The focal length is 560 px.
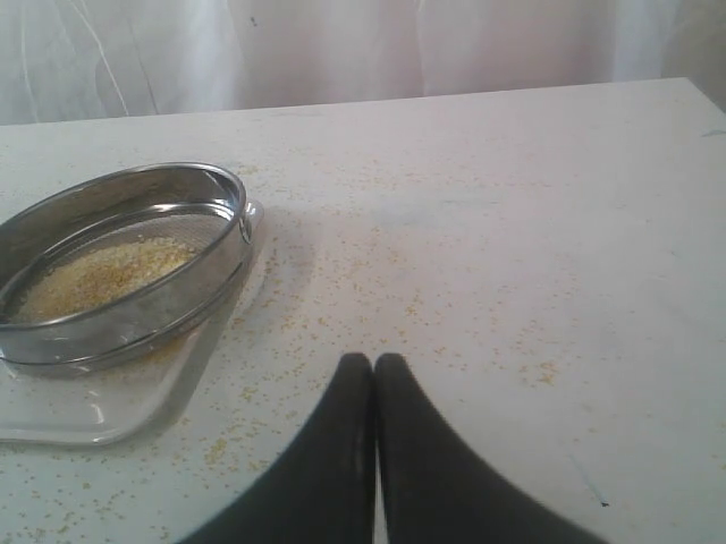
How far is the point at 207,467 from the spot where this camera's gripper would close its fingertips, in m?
0.211

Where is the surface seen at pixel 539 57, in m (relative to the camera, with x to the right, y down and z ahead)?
(0.220, -0.239, 0.699)

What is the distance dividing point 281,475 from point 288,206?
1.487ft

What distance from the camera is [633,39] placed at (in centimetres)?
67.1

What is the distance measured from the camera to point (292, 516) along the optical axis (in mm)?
64

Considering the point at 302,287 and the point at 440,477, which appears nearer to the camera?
the point at 440,477

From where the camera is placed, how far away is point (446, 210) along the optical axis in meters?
0.478

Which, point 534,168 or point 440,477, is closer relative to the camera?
point 440,477

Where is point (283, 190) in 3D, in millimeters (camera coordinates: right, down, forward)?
(-77, -57, 546)

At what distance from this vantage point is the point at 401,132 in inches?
24.82

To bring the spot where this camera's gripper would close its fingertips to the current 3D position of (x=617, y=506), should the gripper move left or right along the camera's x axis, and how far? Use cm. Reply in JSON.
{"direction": "right", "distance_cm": 11.2}

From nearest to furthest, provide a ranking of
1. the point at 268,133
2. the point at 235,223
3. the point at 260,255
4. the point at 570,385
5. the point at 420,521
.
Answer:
the point at 420,521, the point at 570,385, the point at 235,223, the point at 260,255, the point at 268,133

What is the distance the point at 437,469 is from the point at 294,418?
25.5cm

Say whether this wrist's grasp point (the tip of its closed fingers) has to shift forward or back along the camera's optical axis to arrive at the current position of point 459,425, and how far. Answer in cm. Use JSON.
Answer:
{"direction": "forward", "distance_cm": 17.6}

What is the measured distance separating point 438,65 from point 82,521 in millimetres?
626

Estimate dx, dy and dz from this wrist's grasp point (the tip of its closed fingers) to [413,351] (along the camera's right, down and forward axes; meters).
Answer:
(0.030, 0.030, 0.225)

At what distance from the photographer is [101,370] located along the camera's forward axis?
1.189 ft

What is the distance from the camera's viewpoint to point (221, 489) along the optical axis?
0.284 metres

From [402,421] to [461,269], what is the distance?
1.073 ft

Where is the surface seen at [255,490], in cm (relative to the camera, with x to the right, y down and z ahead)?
(-1.3, 3.1, 7.1)

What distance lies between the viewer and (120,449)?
313mm

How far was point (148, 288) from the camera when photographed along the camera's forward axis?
1.096ft

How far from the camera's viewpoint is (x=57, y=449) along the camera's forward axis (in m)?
0.319

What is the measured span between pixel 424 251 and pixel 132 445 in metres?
0.238

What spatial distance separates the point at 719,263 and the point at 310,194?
0.333 meters

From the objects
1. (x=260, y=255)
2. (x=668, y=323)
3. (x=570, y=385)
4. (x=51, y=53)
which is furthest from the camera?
(x=51, y=53)

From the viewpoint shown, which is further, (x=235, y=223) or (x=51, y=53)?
(x=51, y=53)
